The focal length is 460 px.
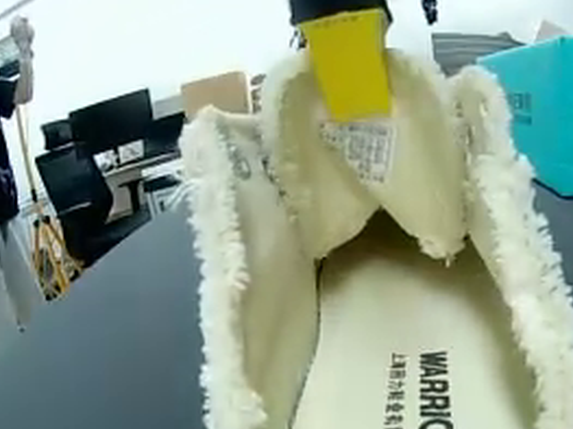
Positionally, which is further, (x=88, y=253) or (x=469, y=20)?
(x=469, y=20)

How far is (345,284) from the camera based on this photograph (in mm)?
156

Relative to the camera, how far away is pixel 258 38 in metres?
2.97

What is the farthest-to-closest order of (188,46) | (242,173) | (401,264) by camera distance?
(188,46), (401,264), (242,173)

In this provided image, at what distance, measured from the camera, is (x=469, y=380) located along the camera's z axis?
10.5 centimetres

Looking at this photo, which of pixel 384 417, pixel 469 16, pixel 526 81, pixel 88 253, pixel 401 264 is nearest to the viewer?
pixel 384 417

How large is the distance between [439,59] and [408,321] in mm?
2942

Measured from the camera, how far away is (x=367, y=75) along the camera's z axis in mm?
126

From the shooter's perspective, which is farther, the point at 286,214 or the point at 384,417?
the point at 286,214

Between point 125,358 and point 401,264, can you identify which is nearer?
point 401,264

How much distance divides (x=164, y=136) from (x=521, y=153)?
9.381ft

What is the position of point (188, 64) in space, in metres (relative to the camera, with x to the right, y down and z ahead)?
(-0.724, -1.060, 3.055)

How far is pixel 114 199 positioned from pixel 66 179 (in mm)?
398

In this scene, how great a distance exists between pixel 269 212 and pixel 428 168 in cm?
4.9

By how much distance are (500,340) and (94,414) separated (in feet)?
0.56

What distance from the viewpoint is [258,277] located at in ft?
0.36

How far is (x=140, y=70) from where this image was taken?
3.09m

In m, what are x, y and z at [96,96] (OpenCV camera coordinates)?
(-1.433, -0.919, 3.136)

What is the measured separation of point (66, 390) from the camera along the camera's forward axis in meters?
0.21

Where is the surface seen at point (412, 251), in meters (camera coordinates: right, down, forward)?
(0.046, 0.013, 0.162)

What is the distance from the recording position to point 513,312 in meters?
0.08

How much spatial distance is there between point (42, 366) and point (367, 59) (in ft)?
0.81

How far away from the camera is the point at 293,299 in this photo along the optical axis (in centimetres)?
12.9
